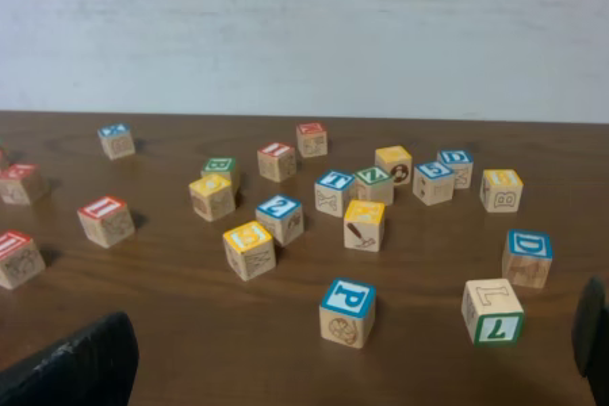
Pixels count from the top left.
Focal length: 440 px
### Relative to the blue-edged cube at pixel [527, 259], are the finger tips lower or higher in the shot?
The finger tips are lower in the shot.

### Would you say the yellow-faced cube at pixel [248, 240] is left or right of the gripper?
Left.

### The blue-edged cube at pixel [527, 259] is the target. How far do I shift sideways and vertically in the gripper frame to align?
You'd move 13.0 centimeters right and 11.1 centimeters down.

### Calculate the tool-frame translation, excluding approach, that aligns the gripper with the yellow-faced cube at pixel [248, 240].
You'd move 8.1 centimeters left and 10.8 centimeters down.

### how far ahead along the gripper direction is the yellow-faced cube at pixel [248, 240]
22.3 centimeters forward.

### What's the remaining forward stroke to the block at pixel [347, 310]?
About 15.2 centimeters.

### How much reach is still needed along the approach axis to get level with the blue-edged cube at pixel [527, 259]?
Roughly 20.4 centimeters ahead of the tips.

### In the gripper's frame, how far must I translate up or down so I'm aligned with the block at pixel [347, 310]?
Shift 11.7 centimeters down.

